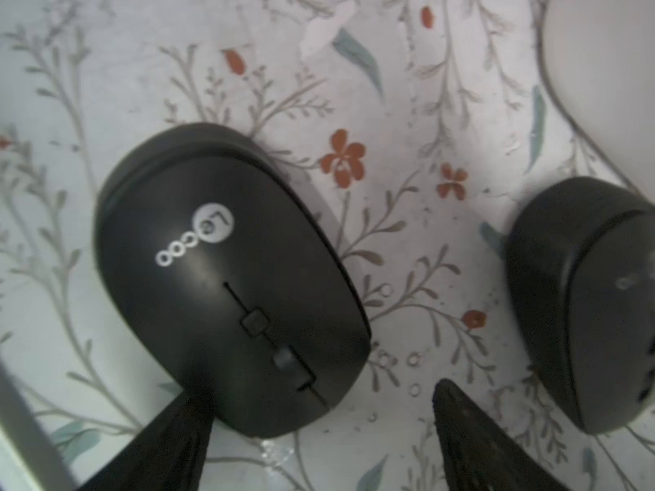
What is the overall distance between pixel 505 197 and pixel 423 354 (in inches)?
2.82

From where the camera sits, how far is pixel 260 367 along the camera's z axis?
8.0 cm

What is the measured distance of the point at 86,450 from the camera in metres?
0.09

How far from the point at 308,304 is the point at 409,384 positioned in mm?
63

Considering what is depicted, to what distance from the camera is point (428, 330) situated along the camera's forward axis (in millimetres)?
114

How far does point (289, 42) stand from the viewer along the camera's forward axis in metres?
0.10

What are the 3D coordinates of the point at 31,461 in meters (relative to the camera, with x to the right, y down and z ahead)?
(-0.098, 0.067, 0.090)

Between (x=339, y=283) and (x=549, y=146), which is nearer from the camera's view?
(x=339, y=283)

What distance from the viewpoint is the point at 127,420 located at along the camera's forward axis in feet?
0.31

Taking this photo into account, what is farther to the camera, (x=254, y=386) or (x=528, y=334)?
(x=528, y=334)

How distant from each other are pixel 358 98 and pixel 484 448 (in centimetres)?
10.9

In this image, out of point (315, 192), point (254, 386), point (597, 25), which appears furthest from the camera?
point (597, 25)

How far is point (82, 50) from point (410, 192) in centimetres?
12.4

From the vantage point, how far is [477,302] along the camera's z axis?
118 mm

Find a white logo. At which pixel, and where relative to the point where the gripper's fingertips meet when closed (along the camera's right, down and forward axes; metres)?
(214,224), offset (-0.028, -0.054, -0.026)

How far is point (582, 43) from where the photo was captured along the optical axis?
0.408ft

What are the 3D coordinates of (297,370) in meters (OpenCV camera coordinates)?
(-0.009, 0.035, 0.082)

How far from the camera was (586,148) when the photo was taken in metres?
0.13
